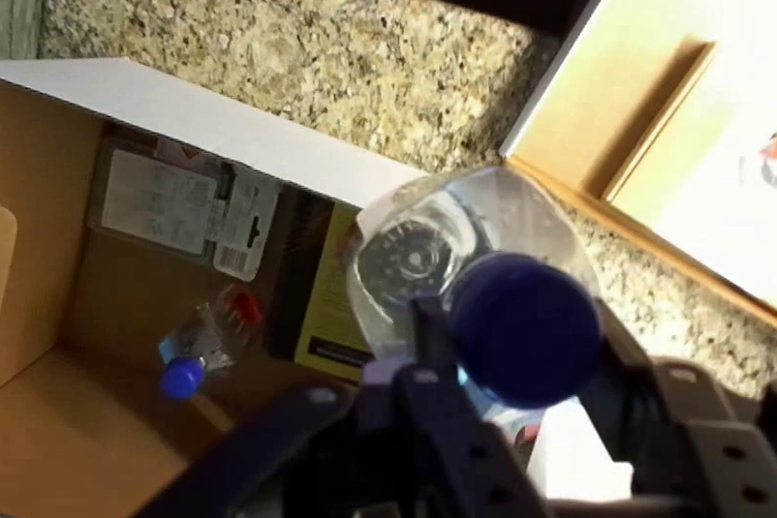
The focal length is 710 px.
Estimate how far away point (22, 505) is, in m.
0.537
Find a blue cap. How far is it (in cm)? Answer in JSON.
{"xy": [525, 325], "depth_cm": 14.6}
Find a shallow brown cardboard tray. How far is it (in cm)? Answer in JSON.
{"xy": [39, 429], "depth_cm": 62.3}
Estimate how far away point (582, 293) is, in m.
0.148
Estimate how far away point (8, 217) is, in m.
0.515
